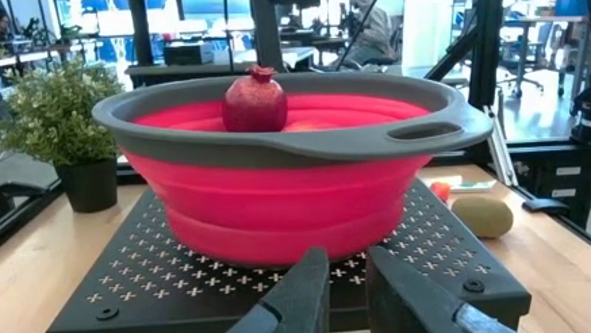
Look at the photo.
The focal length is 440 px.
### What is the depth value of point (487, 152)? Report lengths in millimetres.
785

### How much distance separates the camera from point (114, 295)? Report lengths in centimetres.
21.5

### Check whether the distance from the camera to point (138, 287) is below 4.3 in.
no

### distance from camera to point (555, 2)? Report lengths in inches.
178.8

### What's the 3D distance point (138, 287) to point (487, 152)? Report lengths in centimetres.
71.3

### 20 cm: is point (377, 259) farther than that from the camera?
no

